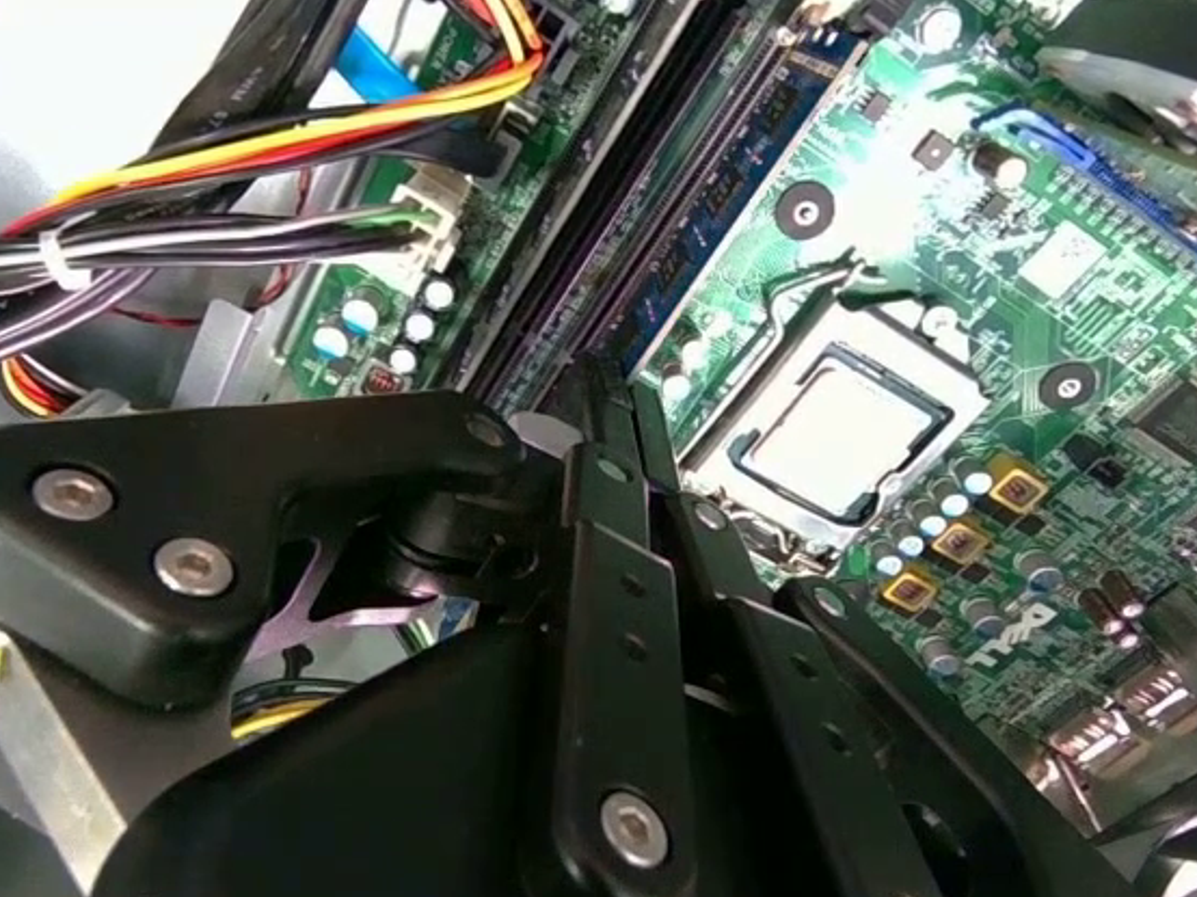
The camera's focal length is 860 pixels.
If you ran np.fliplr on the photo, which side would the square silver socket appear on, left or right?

Left.

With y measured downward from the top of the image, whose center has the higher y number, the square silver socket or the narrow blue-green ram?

The square silver socket.

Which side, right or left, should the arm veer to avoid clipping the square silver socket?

Left.

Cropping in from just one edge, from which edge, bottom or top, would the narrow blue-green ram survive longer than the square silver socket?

Bottom.

